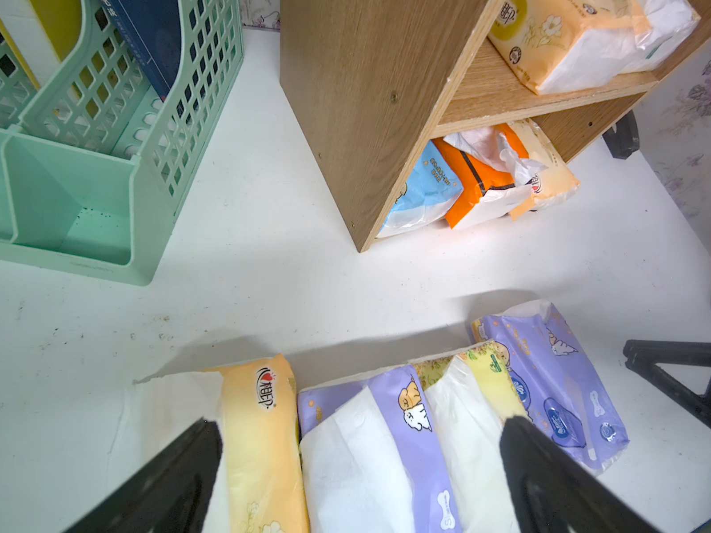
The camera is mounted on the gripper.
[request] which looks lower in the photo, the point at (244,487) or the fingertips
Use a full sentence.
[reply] In the photo, the point at (244,487) appears lower than the fingertips.
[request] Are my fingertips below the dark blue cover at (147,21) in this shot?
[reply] Yes.
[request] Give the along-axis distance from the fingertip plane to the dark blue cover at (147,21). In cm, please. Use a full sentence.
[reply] Projected onto the approach axis, the distance from the fingertips to the dark blue cover at (147,21) comes to 27.9 centimeters.
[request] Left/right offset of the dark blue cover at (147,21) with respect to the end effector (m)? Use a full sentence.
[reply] The lateral move that lines the hand up with the dark blue cover at (147,21) is 0.200 meters to the left.
